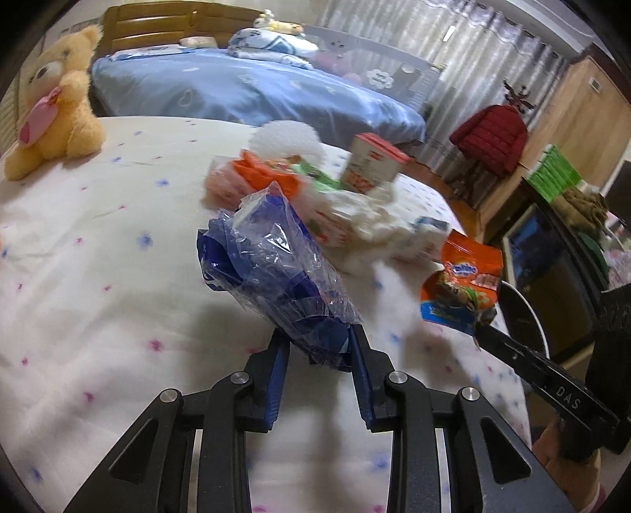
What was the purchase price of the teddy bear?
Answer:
The photo cannot show this.
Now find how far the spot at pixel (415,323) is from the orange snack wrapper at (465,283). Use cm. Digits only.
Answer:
5.6
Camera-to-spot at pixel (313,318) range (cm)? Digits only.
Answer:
10.3
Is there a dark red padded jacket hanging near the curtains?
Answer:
Yes, a dark red padded jacket hangs near the curtains.
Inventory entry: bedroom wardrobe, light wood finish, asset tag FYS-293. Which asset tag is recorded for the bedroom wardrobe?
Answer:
FYS-293
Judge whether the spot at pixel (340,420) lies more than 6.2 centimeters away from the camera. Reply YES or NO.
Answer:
YES.
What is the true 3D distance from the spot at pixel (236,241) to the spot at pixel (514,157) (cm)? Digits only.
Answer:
224.8
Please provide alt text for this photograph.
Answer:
A black gripper holds a crumpled blue and clear plastic package above a table with a speckled white cover, with a bed in the background.
